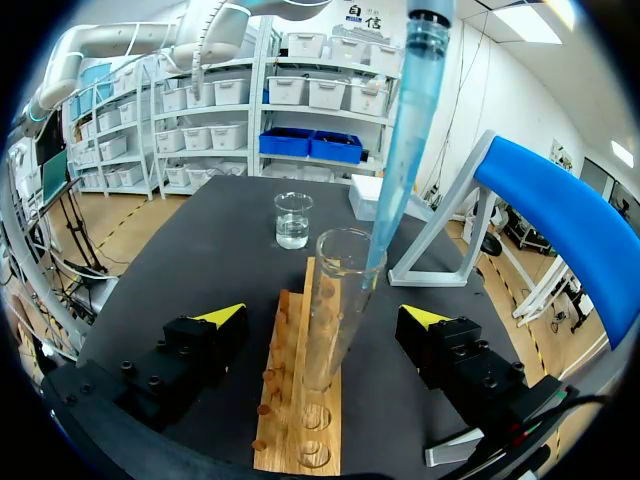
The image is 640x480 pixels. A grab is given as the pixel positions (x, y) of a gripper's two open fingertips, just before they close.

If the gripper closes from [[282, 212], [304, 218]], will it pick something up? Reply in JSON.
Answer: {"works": false, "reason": "too_narrow"}

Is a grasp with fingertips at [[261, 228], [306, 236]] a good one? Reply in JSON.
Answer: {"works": false, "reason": "slips"}

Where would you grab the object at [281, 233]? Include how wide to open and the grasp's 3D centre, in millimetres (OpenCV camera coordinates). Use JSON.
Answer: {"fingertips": [[268, 215], [317, 217]], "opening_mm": 83, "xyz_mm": [-54, -30, 357]}

